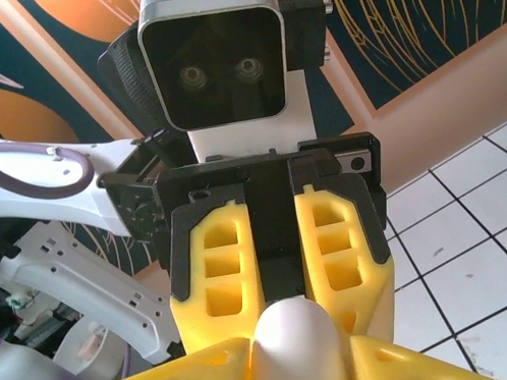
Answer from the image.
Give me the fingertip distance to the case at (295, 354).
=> Approximately 0.015 m
